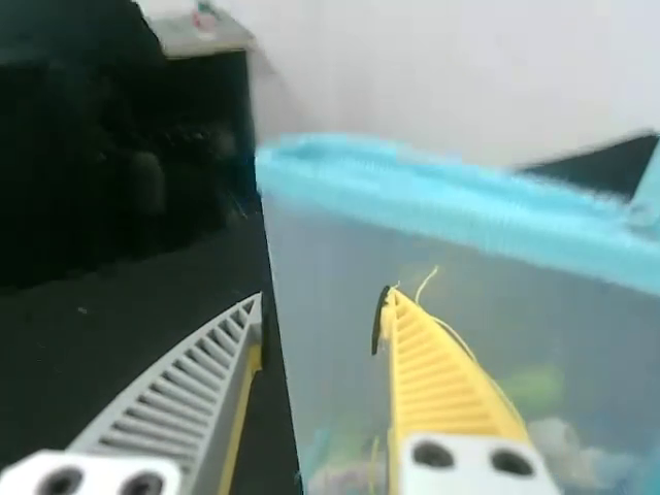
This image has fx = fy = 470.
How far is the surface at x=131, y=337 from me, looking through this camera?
40.7 centimetres or so.
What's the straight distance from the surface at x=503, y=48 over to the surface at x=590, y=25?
Just about 13.9 centimetres.
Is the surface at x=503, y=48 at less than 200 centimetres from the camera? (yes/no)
yes
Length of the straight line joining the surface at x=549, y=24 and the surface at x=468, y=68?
Best guess: 16.2 centimetres.
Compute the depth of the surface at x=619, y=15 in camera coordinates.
Around 54.1 centimetres.
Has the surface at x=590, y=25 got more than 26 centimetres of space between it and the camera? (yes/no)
yes
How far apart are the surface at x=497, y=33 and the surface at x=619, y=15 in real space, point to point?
Somewhere around 18.4 centimetres.
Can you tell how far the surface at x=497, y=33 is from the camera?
It's about 69.8 centimetres away.
